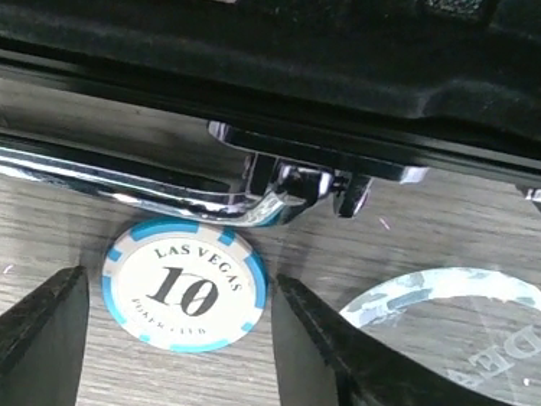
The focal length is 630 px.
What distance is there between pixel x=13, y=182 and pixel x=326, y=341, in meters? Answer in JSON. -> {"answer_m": 0.081}
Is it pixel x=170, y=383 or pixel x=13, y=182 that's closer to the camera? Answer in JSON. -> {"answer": "pixel x=13, y=182"}
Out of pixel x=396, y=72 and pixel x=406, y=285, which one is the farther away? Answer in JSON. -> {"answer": "pixel x=406, y=285"}
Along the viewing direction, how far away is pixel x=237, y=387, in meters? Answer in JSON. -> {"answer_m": 0.170}
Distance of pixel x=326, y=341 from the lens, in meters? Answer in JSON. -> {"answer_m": 0.100}
